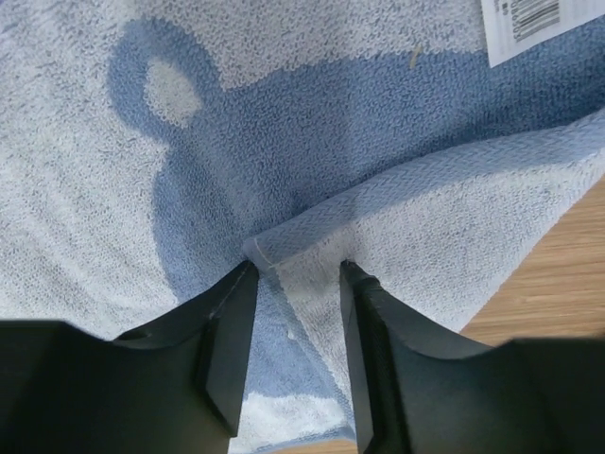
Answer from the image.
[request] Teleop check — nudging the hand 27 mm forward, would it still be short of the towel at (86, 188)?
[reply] No.
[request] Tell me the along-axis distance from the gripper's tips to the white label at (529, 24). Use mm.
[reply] About 29 mm.
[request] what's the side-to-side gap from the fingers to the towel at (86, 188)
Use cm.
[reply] 7.4 cm left.
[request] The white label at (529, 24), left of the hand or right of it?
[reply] Right.
